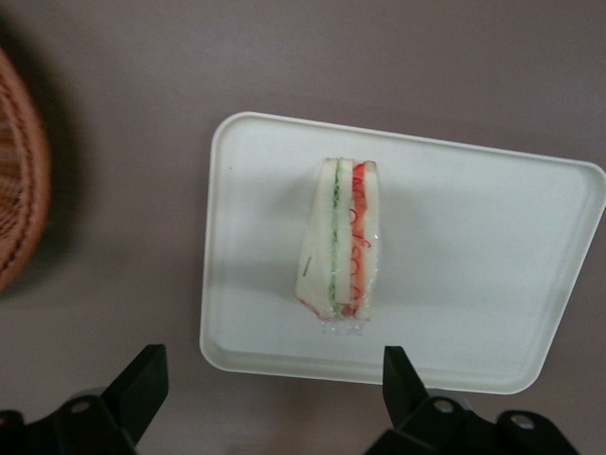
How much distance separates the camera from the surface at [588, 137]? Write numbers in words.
Thirty-four centimetres
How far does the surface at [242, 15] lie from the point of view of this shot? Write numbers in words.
Thirty centimetres
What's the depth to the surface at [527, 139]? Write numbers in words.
Thirty-four centimetres
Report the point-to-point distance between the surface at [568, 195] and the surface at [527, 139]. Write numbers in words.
Seven centimetres
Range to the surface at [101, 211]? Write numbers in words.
Thirty-five centimetres
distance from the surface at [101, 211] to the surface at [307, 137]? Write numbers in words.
Twenty-one centimetres
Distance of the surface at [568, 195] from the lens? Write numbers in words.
Thirty-six centimetres
